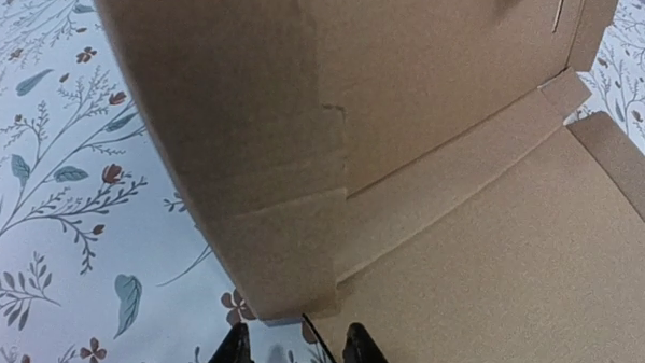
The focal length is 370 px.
Measured left/right from the fingertips, the box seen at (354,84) sits 1.8 cm right.
To aim directly at the box, the end effector must shift, in its own camera frame, up.
Depth-wise, along the approach, the box lies in front of the fingers by 5.4 cm.
